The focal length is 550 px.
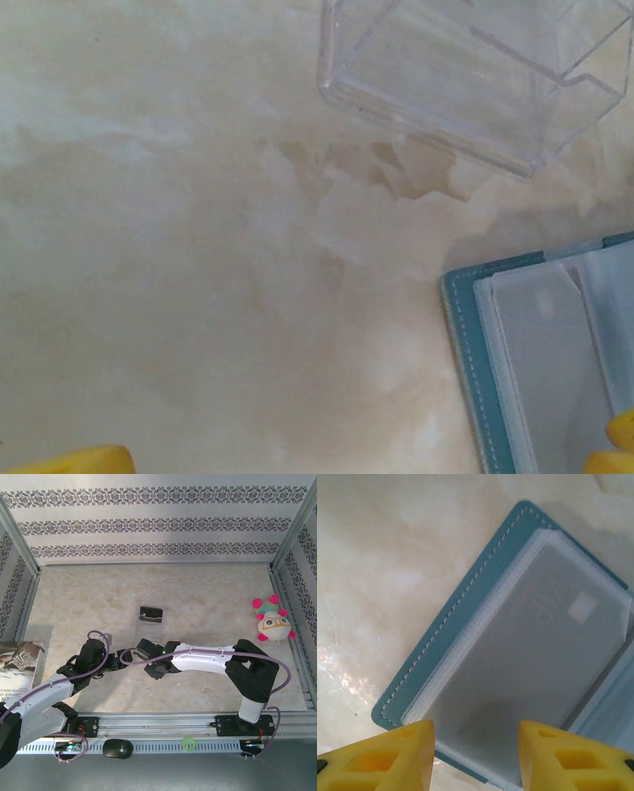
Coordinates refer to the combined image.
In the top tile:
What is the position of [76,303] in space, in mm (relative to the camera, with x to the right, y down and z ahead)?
(-57, 16, 134)

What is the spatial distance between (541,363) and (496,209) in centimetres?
6.3

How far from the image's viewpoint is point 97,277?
0.452ft

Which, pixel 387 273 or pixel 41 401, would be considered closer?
pixel 41 401

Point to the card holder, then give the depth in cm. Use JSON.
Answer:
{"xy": [572, 383], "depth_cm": 20.3}

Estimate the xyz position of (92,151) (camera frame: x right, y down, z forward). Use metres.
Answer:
(-0.057, -0.022, 0.145)

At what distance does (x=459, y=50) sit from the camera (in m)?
0.23

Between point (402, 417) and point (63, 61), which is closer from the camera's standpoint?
point (63, 61)

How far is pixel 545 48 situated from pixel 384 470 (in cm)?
20.8

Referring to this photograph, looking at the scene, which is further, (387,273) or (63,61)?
(387,273)

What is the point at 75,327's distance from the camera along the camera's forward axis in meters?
0.13

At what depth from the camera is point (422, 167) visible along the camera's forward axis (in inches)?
7.97

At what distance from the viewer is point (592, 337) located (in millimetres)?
217

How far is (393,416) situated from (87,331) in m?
0.10

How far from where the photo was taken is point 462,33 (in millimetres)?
230

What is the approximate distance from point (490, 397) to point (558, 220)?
0.10 m

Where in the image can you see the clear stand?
[474,50]

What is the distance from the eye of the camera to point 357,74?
0.20 m

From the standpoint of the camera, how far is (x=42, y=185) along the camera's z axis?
0.448ft
